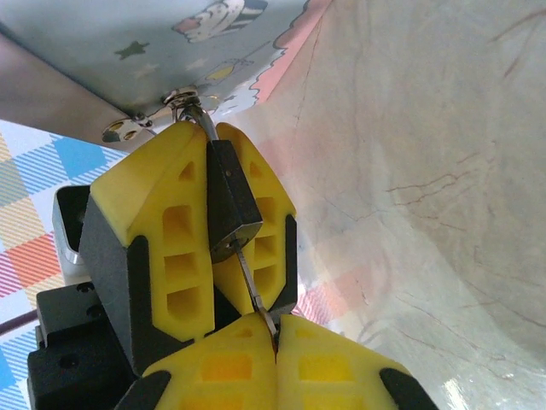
**Question:** Measure the straight-line distance from the padlock at (229, 201) to the key at (253, 289). Roughly is fine.
**Answer:** 1 inch

**Question:** is the key at (253, 289) further away than 5.9 inches from cam
**Answer:** no

**Question:** How much more distant from the viewpoint is pixel (324, 53) than pixel (491, 313)? Roughly is fine.
**Answer:** 1 inch

**Question:** Compared with the padlock at (229, 201), is pixel (392, 76) farther from the camera?
**Answer:** no

**Question:** What's the range from the camera to pixel (333, 286)? Roughly is fine.
**Answer:** 9 inches

**Question:** Could you estimate how far pixel (266, 330) is from the camera? Roughly is fine.
**Answer:** 3 inches

**Question:** How far into the scene is pixel (107, 158), counting from the camera? Roughly is fine.
**Answer:** 28 inches

